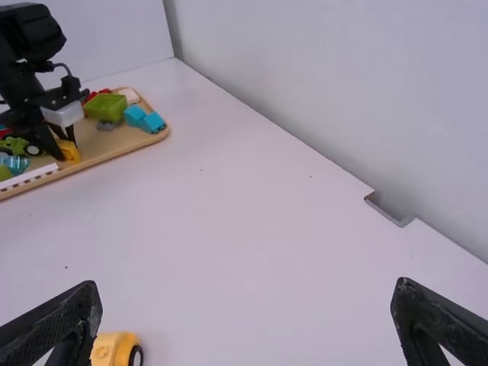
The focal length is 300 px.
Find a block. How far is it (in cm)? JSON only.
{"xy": [134, 113], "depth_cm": 57.7}
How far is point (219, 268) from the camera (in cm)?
35.0
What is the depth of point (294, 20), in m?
0.469
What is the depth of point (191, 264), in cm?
35.5
